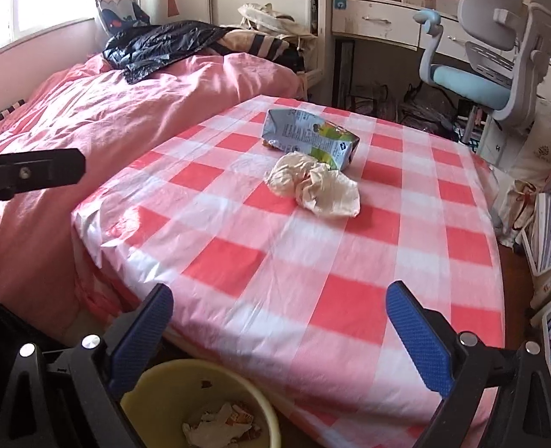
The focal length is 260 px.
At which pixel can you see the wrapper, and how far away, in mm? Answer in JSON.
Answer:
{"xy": [315, 185], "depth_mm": 271}

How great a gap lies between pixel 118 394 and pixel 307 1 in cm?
135.3

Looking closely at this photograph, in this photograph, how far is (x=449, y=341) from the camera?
0.06m

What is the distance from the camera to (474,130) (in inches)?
42.21

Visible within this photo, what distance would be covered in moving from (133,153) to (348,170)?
1.078 ft

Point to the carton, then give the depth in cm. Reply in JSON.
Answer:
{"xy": [309, 137], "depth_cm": 33.0}

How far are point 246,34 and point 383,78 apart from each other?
110.2 centimetres

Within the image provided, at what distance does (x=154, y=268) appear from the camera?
21.3 centimetres

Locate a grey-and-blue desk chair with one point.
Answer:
(493, 50)

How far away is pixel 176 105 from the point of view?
0.45m

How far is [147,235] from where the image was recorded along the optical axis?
0.24m

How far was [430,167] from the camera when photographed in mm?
347

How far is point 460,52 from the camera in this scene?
746 mm

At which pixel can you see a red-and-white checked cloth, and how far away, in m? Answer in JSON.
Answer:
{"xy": [300, 268], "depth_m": 0.220}

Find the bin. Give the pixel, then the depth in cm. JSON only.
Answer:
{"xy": [202, 418], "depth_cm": 41.8}

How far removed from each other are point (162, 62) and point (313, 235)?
71.4 cm

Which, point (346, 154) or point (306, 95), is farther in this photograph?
point (306, 95)

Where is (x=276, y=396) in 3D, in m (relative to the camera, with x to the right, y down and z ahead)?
(0.001, 0.222, 0.285)

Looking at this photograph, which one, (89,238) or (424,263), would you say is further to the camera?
(89,238)

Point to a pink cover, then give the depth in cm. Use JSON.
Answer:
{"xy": [86, 131], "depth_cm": 34.4}

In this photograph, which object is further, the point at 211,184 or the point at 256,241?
the point at 211,184

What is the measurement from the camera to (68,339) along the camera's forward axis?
0.944 ft

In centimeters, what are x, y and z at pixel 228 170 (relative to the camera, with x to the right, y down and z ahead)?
(-6.2, -7.0, 33.7)
